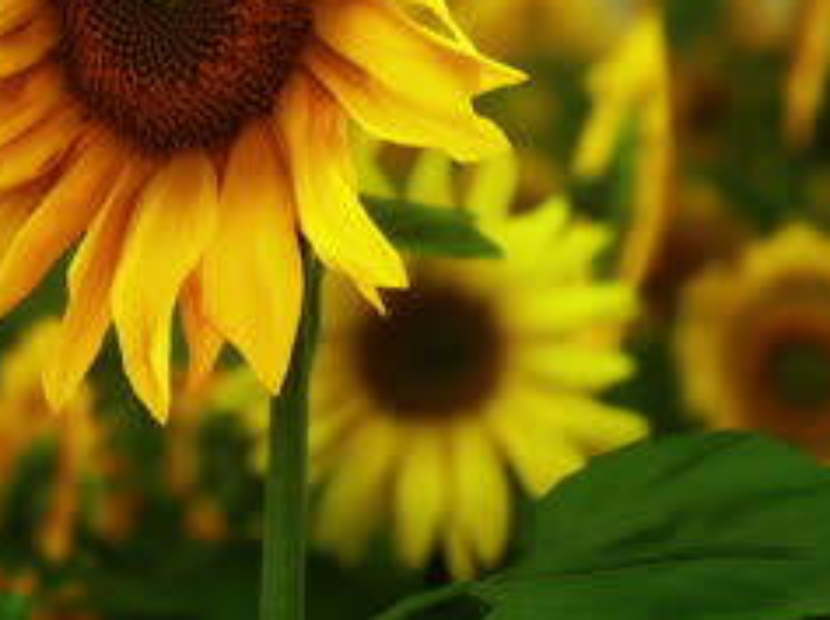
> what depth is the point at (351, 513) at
Roughly 1.323 meters.
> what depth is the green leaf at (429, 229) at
Roughly 0.911 meters.
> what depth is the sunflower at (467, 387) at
Roughly 1.377 meters.
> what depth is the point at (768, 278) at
Roughly 1.744 meters.
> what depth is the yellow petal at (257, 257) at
Roughly 0.875 meters.
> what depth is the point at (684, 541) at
Roughly 0.882 meters.
